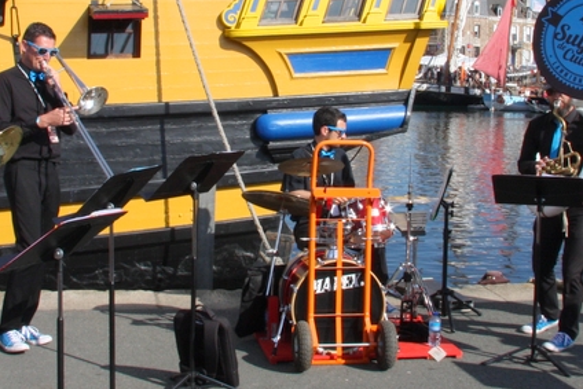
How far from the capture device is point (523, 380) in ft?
19.4

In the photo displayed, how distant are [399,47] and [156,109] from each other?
9.33 ft

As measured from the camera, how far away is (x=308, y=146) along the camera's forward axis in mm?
6433

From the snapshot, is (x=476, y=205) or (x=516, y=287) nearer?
(x=516, y=287)

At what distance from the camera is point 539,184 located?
5746 millimetres

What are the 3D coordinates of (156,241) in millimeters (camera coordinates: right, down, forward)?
(-1448, 488, 10239)

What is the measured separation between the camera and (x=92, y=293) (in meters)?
7.55

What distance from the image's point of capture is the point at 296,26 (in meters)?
10.00

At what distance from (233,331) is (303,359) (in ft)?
3.35

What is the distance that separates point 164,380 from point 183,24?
15.6ft

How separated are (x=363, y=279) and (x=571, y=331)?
156 centimetres

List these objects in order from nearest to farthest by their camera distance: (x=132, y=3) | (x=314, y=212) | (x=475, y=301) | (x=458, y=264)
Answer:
(x=314, y=212) → (x=475, y=301) → (x=132, y=3) → (x=458, y=264)

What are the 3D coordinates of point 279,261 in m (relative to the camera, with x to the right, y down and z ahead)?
(-0.08, 0.46, 6.72)

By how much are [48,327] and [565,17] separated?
4.32m

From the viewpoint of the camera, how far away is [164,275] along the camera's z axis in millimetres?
10395

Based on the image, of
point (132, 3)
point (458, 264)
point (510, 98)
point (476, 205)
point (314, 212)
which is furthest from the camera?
point (510, 98)

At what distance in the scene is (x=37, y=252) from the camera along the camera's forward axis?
424 centimetres

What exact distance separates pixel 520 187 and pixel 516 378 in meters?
1.17

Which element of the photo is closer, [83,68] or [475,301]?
[475,301]

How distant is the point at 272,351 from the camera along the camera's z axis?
6.13m

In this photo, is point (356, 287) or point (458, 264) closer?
point (356, 287)

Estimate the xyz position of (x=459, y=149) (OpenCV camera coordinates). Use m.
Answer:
(6.88, -1.87, 38.45)

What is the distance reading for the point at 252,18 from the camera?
9882 millimetres
